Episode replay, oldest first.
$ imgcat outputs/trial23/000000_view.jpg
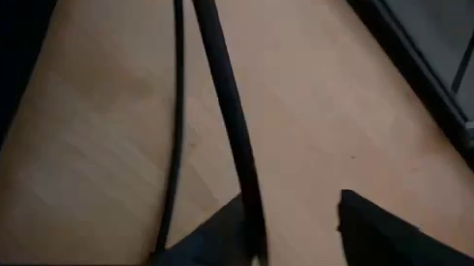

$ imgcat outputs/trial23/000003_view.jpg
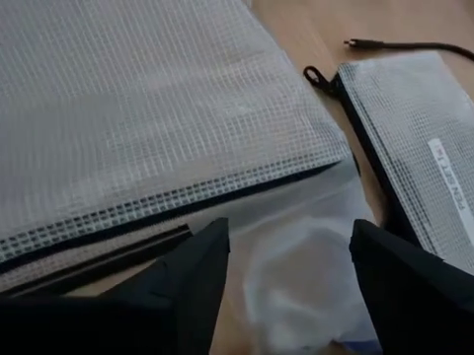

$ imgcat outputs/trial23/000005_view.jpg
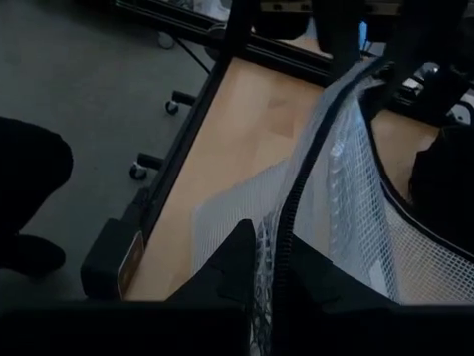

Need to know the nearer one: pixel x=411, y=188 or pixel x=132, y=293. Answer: Pixel x=132, y=293 is the nearer one.
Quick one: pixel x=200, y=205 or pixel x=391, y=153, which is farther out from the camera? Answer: The more distant is pixel x=391, y=153.
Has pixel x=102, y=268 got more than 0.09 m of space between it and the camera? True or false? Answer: True
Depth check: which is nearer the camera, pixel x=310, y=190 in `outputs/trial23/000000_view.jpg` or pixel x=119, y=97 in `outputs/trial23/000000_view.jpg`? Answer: The nearer one is pixel x=119, y=97 in `outputs/trial23/000000_view.jpg`.
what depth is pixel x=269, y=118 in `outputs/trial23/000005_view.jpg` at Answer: Maybe 0.455 m.
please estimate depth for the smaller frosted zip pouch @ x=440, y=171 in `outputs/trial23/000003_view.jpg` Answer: Around 0.220 m.
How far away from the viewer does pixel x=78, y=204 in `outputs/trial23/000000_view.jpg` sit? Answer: I'd estimate 0.146 m.
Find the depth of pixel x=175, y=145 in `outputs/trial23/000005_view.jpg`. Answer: Looks like 0.373 m.
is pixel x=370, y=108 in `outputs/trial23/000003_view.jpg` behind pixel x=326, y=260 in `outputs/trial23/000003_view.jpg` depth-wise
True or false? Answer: True
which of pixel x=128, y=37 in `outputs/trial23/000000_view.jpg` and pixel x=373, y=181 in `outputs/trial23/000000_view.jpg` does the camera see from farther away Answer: Pixel x=373, y=181 in `outputs/trial23/000000_view.jpg` is deeper.
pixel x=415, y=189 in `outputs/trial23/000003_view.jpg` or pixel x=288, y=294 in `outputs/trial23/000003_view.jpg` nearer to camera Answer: Pixel x=288, y=294 in `outputs/trial23/000003_view.jpg` is closer to the camera.
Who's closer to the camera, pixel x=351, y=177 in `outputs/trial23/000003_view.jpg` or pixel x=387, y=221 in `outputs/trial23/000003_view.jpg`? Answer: Pixel x=351, y=177 in `outputs/trial23/000003_view.jpg`, it seems.
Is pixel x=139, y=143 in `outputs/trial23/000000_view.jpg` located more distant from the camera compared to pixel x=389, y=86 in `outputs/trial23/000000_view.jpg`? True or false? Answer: False
